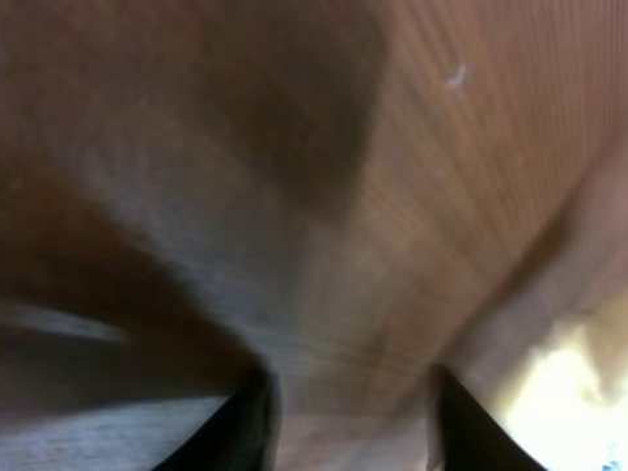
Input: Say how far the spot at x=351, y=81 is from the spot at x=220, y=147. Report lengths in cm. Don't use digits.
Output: Two centimetres.
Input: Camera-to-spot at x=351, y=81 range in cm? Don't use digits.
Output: Seven centimetres.
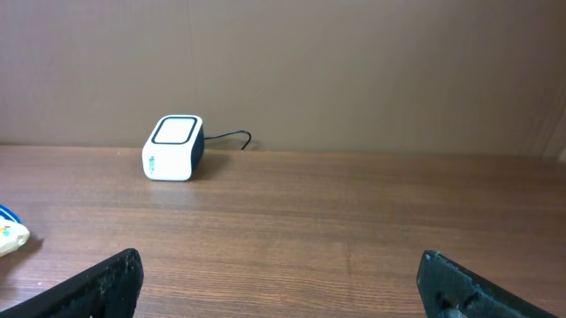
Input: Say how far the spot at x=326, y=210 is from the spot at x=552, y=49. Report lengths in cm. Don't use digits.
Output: Fifty-one centimetres.
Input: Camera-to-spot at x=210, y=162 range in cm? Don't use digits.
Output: Fifty-nine centimetres.
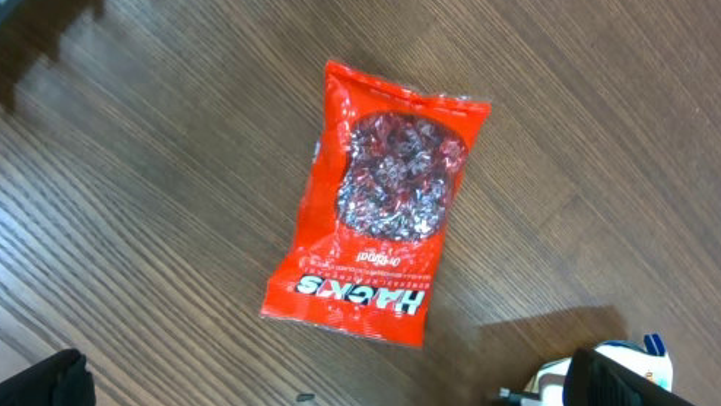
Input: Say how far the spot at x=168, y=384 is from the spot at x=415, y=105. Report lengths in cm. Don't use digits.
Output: Twenty-four centimetres.
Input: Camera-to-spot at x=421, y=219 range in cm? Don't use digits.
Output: Thirty centimetres.
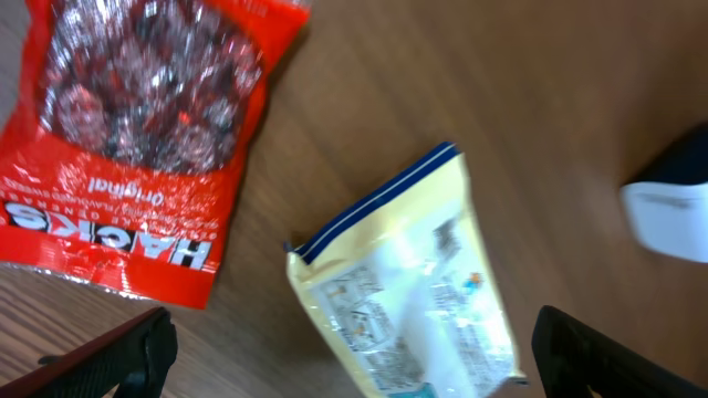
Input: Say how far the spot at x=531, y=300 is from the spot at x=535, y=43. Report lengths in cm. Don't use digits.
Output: Twenty-one centimetres.
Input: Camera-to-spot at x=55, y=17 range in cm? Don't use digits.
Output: Thirteen centimetres.
